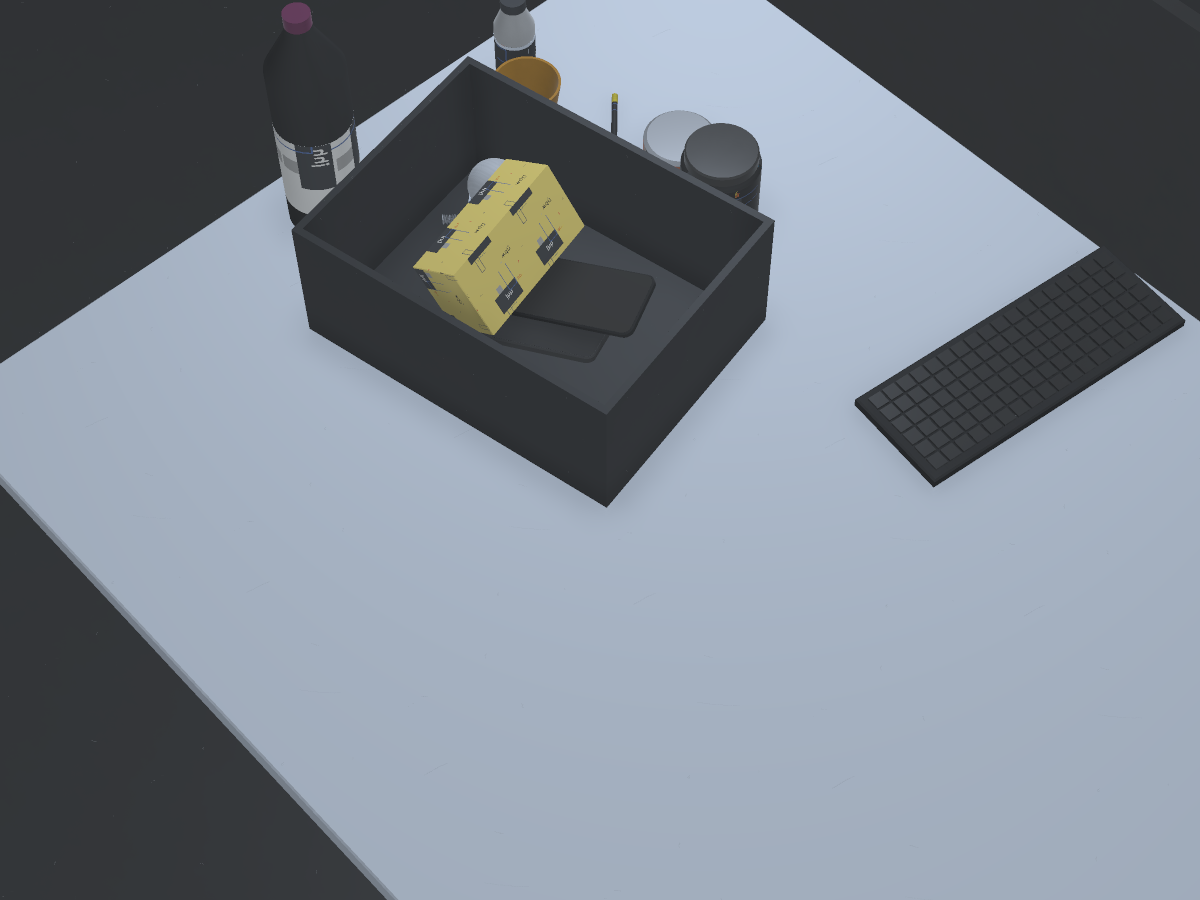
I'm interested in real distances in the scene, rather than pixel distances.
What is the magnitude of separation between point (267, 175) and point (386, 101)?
246 mm

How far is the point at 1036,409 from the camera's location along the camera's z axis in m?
2.398

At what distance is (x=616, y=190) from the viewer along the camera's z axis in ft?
8.092

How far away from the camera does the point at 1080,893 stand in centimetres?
211.0

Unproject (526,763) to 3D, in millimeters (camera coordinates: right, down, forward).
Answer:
(-71, 303, 2187)

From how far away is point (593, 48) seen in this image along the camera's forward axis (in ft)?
8.889

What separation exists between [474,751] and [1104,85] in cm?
100.2

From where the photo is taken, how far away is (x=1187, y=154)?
7.978 ft

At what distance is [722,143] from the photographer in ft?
8.131

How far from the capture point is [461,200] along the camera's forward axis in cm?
257.5

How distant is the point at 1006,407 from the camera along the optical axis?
2.396 meters

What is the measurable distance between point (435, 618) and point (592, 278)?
0.387 m

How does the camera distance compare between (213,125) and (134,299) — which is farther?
(213,125)

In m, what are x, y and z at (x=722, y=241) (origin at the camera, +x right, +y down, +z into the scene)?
(0.131, -0.222, 2.412)

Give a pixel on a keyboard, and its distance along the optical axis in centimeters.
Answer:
[1018, 365], 242.6 centimeters

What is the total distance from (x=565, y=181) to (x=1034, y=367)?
554 mm

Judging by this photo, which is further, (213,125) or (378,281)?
(213,125)

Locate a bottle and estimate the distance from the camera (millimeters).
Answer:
(309, 111), 2374 millimeters
